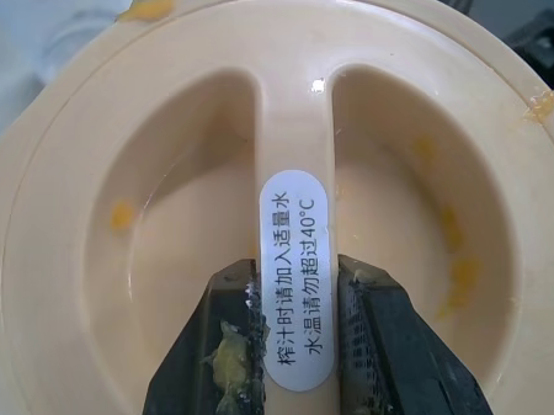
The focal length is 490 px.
Question: From the camera's point of view, which is nearer: the surface at (14, 335) or the surface at (211, 11)? Answer in a sentence.
Answer: Pretty sure it's the surface at (14, 335).

Question: What depth does the camera see the surface at (278, 394) at? Answer in a sentence.
Answer: I'd say 8.7 cm.

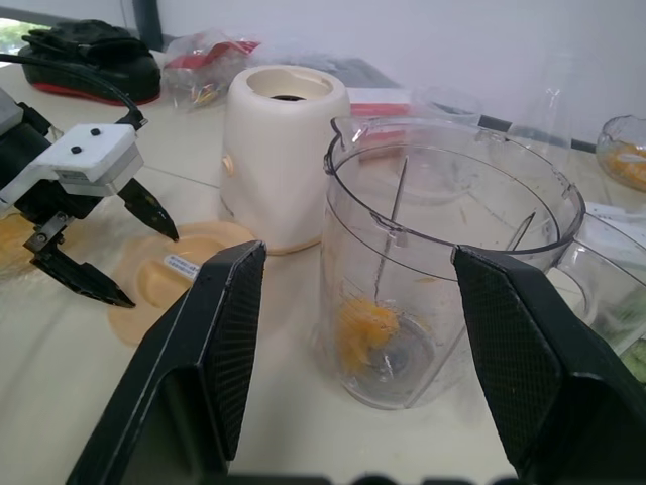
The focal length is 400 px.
Question: From the camera's point of view, which is nearer: the surface at (234, 277) or the surface at (56, 152)? Answer in a sentence.
Answer: Pretty sure it's the surface at (234, 277).

Question: What depth does the camera see the surface at (423, 158) at? Answer in a sentence.
Answer: I'd say 25.4 cm.

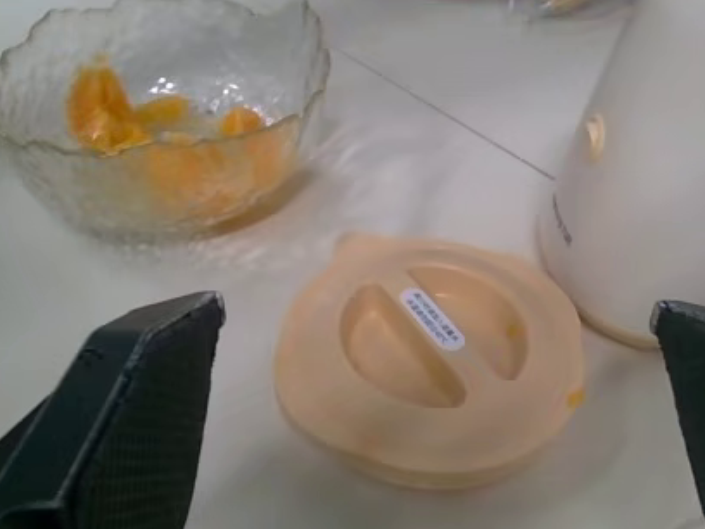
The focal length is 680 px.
Question: From the camera's point of view, which is nearer: the surface at (394, 433) or the surface at (50, 460)? Answer in a sentence.
Answer: Pretty sure it's the surface at (50, 460).

Question: What depth does the camera see the surface at (189, 109) at? Answer in a sentence.
Answer: I'd say 42.9 cm.

